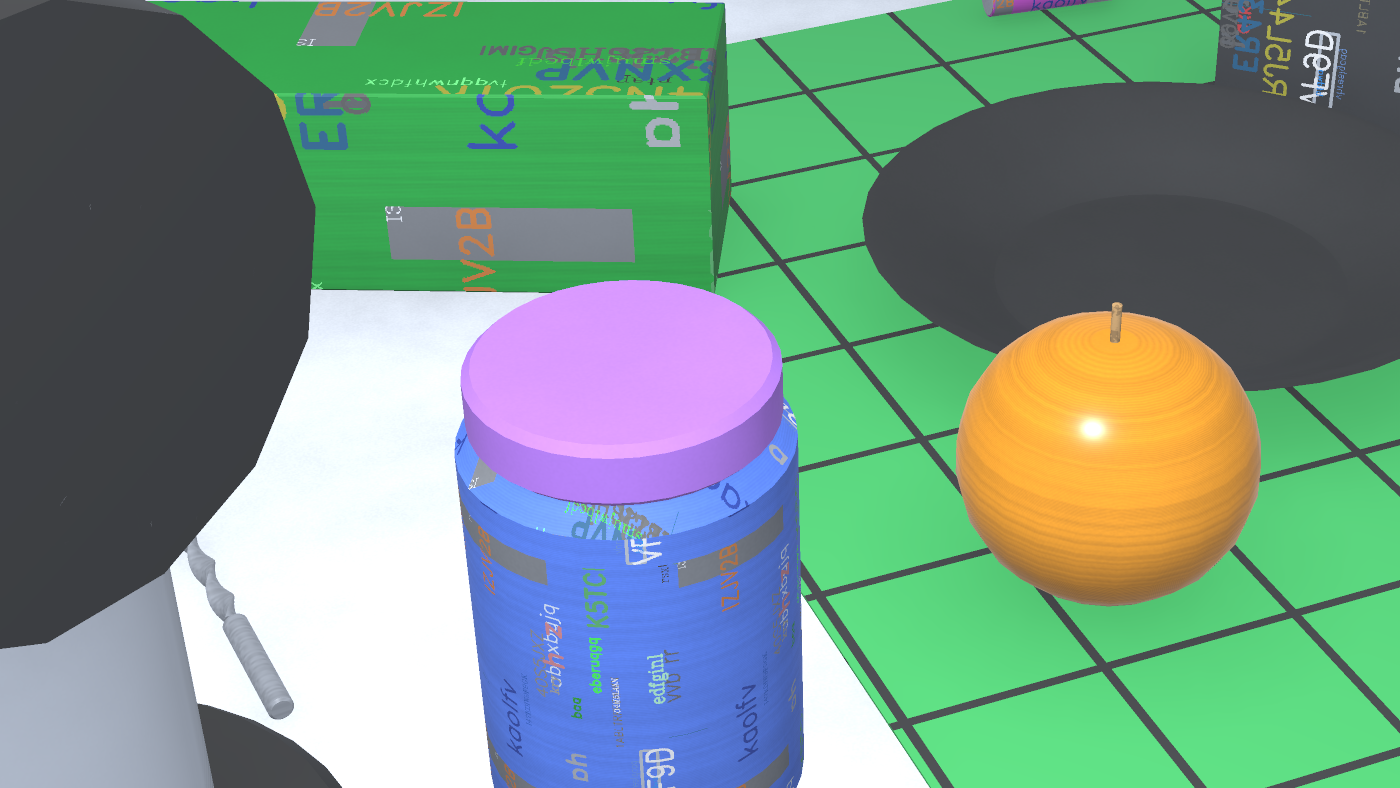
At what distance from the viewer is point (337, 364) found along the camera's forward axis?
28.68 inches

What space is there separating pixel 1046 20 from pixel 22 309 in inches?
23.76

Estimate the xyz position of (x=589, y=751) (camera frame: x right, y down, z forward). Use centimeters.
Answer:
(-2.4, 7.7, 52.1)

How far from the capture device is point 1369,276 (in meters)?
0.734

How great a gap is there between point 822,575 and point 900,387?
9.2 cm

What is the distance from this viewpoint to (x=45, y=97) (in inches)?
14.06

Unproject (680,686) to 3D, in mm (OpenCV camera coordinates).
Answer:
(-4, 62, 511)

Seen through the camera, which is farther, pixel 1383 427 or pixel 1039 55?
pixel 1039 55

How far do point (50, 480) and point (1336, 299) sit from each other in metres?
0.456

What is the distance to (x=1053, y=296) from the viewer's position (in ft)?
2.415

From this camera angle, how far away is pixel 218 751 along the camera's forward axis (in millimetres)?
533

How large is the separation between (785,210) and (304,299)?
0.397m

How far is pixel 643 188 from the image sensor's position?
73.2cm

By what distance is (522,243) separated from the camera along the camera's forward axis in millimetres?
747

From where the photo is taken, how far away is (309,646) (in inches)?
24.29

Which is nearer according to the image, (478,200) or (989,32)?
(478,200)

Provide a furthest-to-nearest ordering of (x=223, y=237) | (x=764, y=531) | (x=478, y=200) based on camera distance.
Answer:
(x=478, y=200)
(x=764, y=531)
(x=223, y=237)

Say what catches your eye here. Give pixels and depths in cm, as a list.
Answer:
- box (497,137): 72.7 cm
